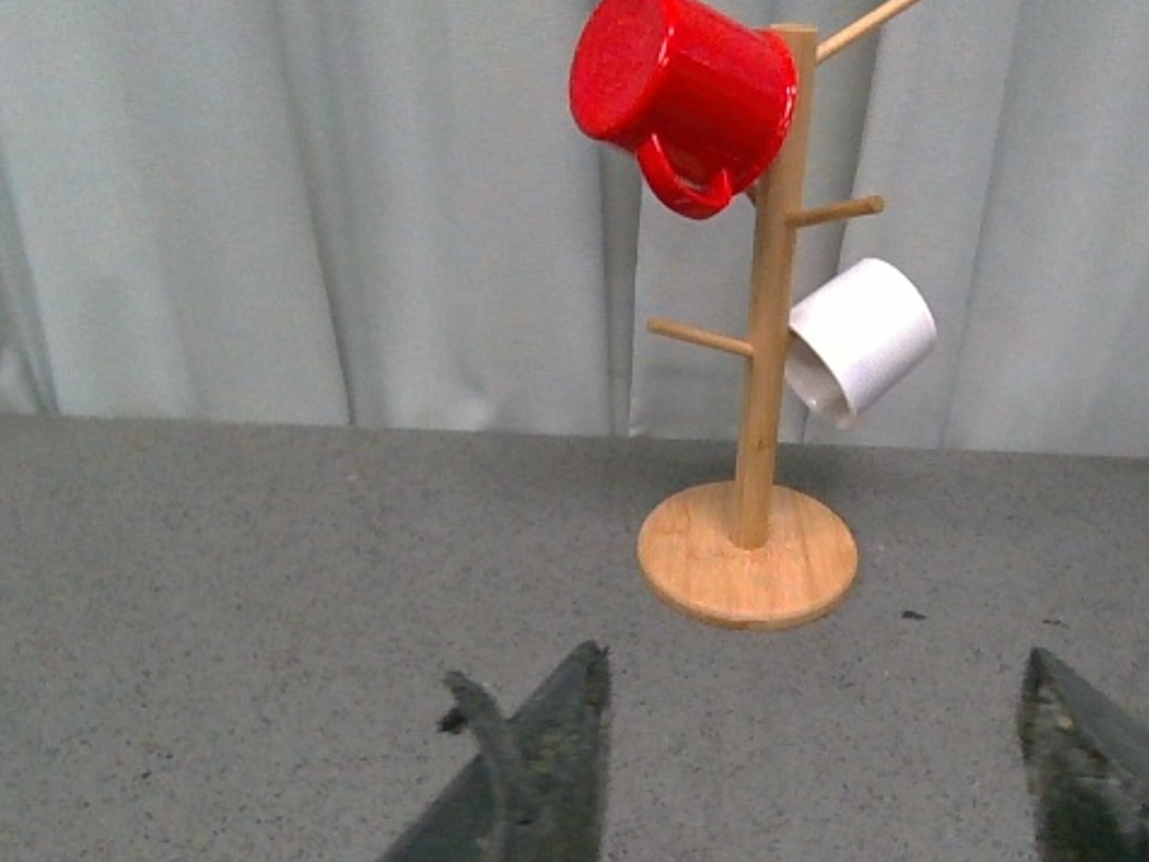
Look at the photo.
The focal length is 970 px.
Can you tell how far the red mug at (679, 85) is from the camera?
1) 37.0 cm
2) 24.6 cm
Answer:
1) 37.0 cm
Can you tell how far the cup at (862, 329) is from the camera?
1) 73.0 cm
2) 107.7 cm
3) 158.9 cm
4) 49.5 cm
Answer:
4) 49.5 cm
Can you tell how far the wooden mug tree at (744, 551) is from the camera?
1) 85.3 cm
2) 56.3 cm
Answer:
2) 56.3 cm
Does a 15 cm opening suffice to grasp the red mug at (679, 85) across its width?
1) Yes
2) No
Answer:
1) Yes
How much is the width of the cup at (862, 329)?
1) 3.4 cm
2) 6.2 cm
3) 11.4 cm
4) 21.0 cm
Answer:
2) 6.2 cm
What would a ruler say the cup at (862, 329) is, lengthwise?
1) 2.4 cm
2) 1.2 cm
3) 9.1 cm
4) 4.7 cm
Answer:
3) 9.1 cm
